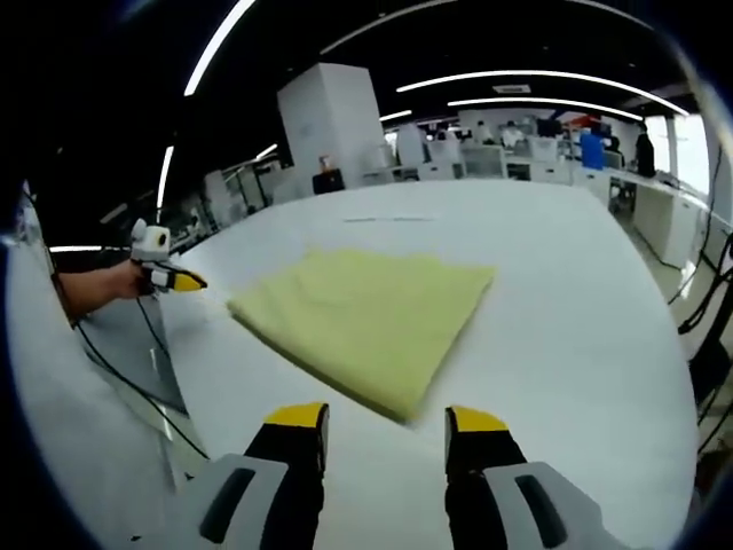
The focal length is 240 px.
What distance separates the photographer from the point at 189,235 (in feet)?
13.183

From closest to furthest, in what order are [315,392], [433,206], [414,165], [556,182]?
[315,392] < [433,206] < [556,182] < [414,165]

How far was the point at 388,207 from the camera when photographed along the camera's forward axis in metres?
0.709

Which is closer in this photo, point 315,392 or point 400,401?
point 400,401

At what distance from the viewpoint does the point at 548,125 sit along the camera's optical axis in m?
3.541

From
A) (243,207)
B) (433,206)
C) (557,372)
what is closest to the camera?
(557,372)

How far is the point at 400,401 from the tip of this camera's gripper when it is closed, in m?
0.047

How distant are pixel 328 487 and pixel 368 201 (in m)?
0.896

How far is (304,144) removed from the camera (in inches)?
109.12

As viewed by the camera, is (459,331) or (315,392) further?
(459,331)

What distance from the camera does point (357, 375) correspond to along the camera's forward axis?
198 millimetres

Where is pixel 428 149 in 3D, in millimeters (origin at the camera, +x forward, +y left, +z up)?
(2170, -531, 1471)

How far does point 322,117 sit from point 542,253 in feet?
10.244

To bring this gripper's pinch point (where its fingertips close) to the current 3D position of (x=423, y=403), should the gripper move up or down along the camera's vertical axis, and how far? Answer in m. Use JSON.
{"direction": "down", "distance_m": 0.026}

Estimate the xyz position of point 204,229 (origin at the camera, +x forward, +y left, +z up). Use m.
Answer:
(4.267, 3.835, 1.372)

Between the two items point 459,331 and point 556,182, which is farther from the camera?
point 556,182

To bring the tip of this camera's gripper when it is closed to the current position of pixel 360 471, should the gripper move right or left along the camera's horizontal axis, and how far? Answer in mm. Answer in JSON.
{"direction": "left", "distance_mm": 22}

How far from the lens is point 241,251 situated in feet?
2.360

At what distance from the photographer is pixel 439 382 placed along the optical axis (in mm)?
175

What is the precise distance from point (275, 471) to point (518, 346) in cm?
19.9

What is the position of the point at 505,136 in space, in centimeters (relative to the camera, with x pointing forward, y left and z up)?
(422.5, -297.0, 359.1)

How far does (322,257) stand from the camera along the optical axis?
0.445 m

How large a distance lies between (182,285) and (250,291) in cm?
13.0

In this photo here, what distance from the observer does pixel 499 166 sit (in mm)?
1747

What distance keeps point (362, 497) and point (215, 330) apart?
32.5cm

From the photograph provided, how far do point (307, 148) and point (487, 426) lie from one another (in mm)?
3497

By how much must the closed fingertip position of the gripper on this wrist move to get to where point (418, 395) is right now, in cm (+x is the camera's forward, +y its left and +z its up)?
(3.8, -1.9, -2.1)
